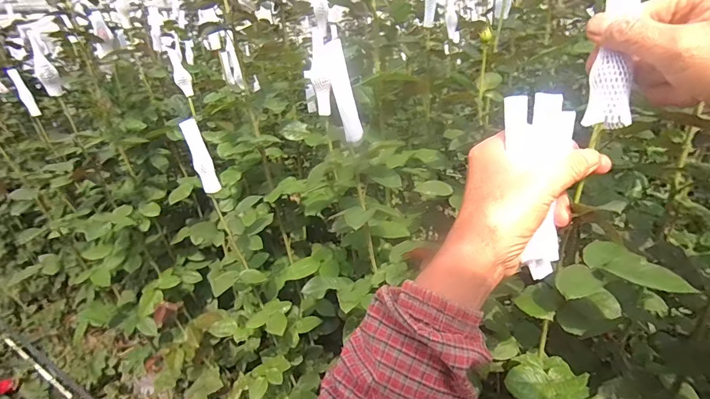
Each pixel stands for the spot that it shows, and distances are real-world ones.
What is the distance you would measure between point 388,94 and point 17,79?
2.629ft

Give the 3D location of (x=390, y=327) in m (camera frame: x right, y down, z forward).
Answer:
(0.025, 0.090, 0.283)

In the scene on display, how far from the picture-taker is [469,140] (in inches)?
21.27

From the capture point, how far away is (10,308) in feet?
6.271

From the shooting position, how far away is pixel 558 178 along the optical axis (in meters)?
0.282

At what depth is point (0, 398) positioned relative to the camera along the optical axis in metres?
1.576

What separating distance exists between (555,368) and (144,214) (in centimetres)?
75.2

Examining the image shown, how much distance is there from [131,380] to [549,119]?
1.697 m

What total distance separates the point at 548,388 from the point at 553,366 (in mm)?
26

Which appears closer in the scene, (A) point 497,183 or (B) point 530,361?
(A) point 497,183

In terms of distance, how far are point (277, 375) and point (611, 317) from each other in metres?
0.561

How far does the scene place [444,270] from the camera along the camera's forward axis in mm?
280

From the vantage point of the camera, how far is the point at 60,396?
1.469 metres

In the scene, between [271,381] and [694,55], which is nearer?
[694,55]

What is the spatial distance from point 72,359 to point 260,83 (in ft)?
5.119

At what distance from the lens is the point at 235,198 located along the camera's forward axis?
34.86 inches

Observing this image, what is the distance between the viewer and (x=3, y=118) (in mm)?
1019

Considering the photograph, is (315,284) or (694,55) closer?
(694,55)

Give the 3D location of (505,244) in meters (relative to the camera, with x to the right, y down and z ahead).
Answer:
(0.102, 0.031, 0.273)

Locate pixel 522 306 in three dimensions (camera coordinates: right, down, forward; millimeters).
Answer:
(147, 94, 354)

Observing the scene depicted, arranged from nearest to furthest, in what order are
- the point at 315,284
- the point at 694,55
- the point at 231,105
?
the point at 694,55 → the point at 315,284 → the point at 231,105

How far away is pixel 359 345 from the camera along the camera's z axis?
0.304m

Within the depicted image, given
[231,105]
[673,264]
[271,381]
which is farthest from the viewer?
[231,105]
